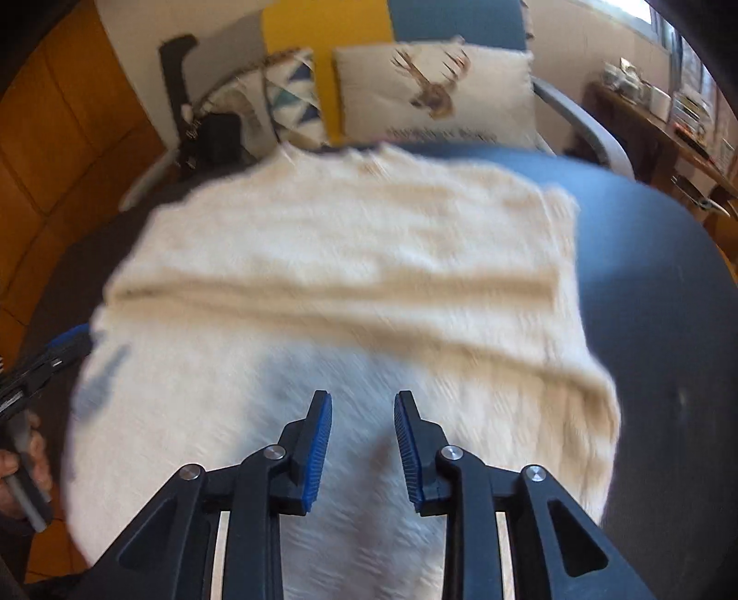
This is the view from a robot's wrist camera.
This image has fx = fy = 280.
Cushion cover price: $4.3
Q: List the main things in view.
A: Cream cloth, dark table, cushions, chair, gripper jaws
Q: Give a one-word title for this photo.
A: Folding
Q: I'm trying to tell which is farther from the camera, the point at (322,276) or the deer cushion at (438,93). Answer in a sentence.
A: Of the point at (322,276) and the deer cushion at (438,93), the more distant from the viewpoint is the deer cushion.
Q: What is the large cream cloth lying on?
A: The cream cloth is lying on a dark table.
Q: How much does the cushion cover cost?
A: The cushion cover costs $4.3.
